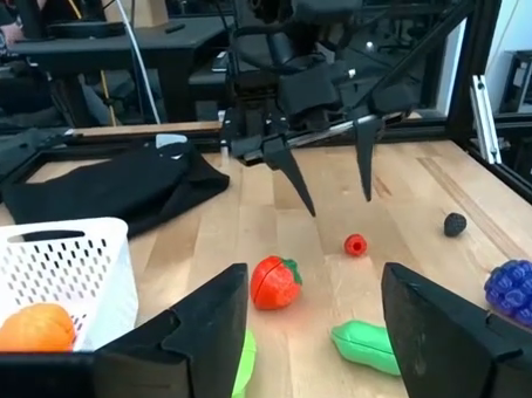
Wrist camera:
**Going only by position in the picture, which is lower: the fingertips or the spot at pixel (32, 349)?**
The spot at pixel (32, 349)

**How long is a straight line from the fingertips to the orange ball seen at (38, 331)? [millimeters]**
~257 millimeters

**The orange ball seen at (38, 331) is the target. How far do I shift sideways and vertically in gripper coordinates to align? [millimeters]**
Left by 188 millimeters, down by 118 millimeters

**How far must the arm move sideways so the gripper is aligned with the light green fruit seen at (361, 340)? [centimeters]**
Right by 4.8 centimeters

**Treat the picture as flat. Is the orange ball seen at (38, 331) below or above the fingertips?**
Below

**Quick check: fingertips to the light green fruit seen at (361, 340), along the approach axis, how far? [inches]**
~5.3 inches

